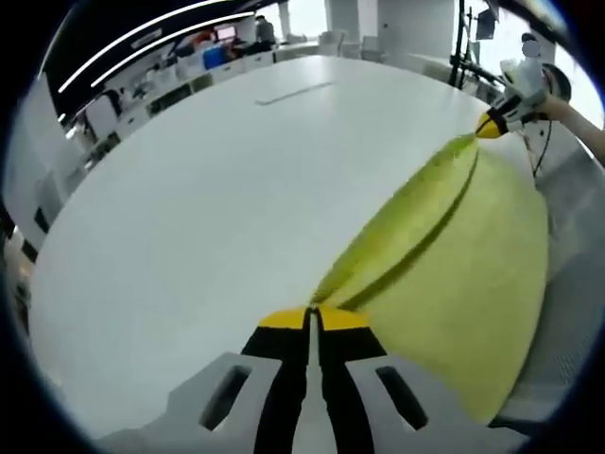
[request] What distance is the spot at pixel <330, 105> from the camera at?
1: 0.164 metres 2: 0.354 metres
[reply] 2
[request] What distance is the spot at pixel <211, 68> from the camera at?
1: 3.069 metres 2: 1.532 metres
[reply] 2
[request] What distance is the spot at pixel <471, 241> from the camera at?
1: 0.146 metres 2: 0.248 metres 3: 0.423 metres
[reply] 1
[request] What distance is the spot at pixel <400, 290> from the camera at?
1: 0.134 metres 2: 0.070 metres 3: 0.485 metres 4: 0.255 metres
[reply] 1
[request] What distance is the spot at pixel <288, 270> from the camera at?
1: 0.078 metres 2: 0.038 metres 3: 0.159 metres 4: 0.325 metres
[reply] 3
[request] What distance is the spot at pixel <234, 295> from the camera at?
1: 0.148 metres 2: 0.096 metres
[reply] 1
